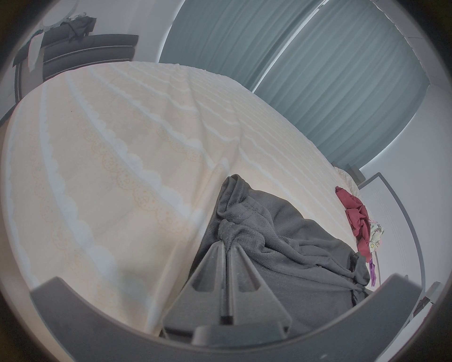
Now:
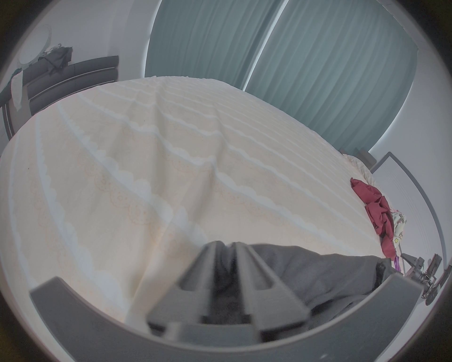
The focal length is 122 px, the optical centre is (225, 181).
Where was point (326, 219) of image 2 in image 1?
[309, 201]
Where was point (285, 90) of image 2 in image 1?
[291, 99]
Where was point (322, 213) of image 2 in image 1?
[306, 196]
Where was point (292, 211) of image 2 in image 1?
[284, 185]
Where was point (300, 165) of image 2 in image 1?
[293, 161]
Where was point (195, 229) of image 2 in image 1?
[228, 174]
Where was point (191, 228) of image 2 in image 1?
[226, 173]
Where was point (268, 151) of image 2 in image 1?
[270, 145]
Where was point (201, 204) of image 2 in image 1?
[230, 163]
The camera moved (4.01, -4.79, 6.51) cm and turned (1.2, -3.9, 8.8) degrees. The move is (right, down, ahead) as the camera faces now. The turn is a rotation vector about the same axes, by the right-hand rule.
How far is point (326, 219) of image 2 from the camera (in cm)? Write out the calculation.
In image 1: (309, 201)
Lens distortion: too large to triangulate
Estimated depth ~ 17.6 cm
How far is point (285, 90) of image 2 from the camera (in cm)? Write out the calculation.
In image 1: (291, 99)
Lens distortion: too large to triangulate
Estimated depth ~ 105.5 cm
